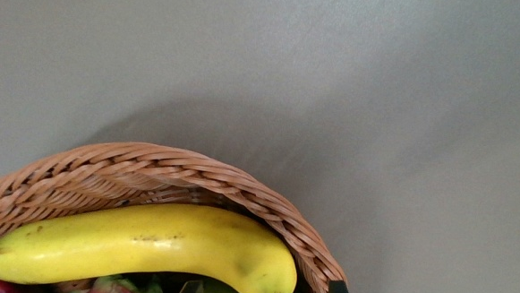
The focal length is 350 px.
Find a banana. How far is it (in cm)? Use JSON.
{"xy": [213, 242], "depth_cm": 18.5}
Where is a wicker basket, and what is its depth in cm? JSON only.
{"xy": [88, 177], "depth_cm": 18.3}
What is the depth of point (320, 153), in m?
0.24
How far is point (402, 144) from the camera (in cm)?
24.0
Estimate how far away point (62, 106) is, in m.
0.23
